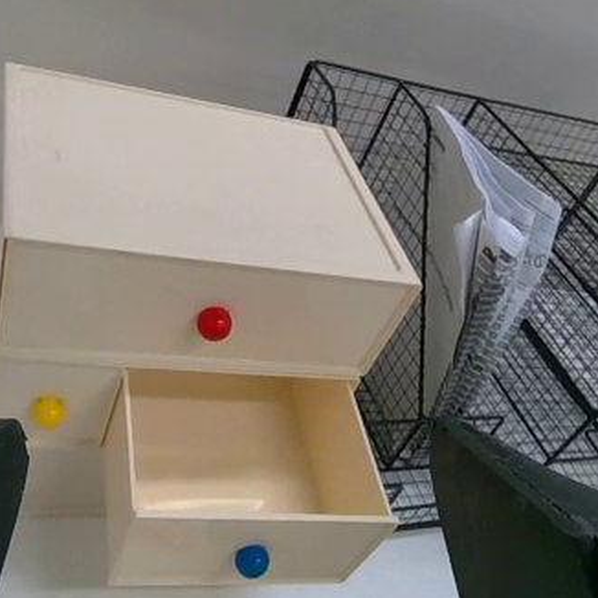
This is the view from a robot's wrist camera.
Q: need to line the fingers up with the red knob located at 215,325, which way, left or right?
A: left
Q: Could you tell me how far to the left or right the blue knob located at 252,560 is from the fingers?
A: right 0.7 centimetres
Q: How far forward until the jaws are level with the blue knob located at 252,560?
A: 7.8 centimetres
